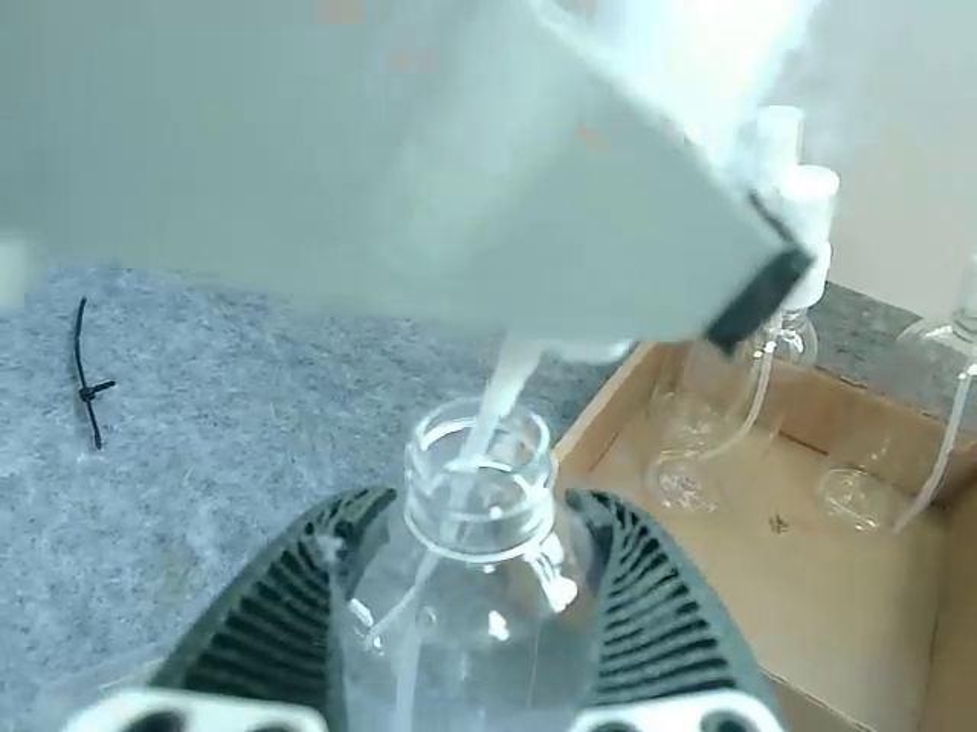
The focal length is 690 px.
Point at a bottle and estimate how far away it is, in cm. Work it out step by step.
Pixel: (466, 616)
Edge pixels: (365, 565), (590, 565)
Size in the image = 590 - 365 = 225 px
Actual size: about 3.3 cm
Depth = focal length * actual size / size in the image = 690 * 3.3 / 225 = 10.1 cm
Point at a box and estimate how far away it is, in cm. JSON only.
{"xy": [857, 621], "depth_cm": 25.6}
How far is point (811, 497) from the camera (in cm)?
30.0
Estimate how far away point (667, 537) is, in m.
0.102
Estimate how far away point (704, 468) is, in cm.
30.6
